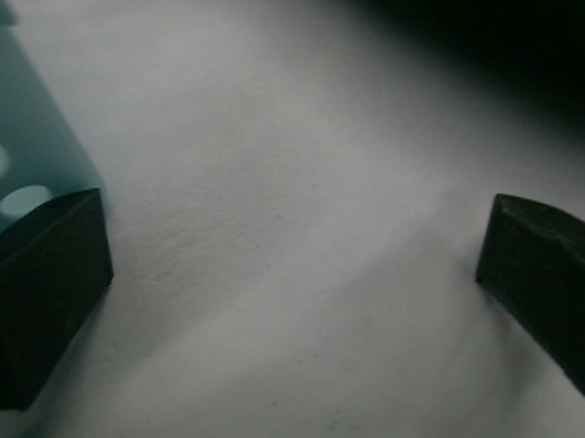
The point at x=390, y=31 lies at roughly 13.7 cm from the camera.
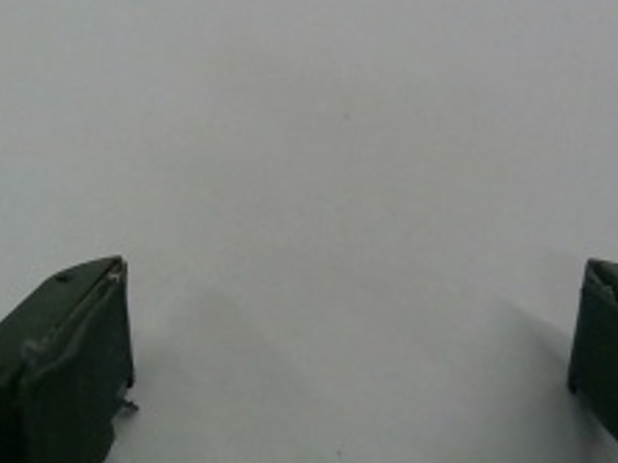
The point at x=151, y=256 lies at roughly 11.7 cm from the camera.
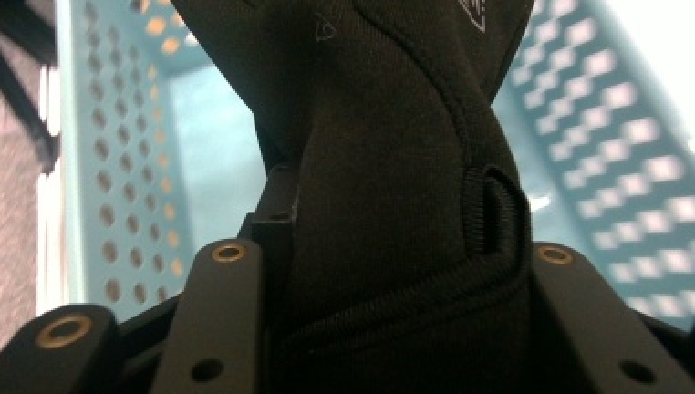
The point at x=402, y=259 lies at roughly 6.7 cm from the camera.
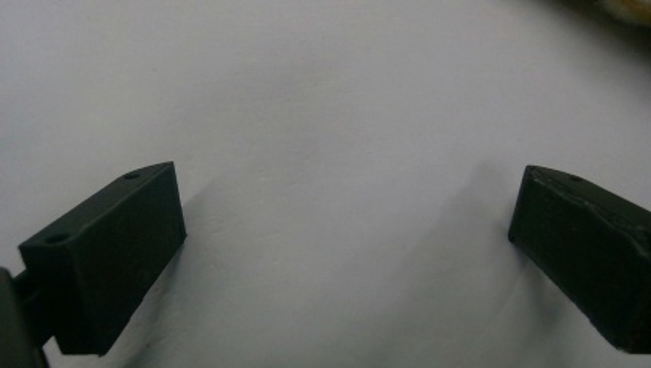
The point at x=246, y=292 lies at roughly 9.1 cm from the camera.
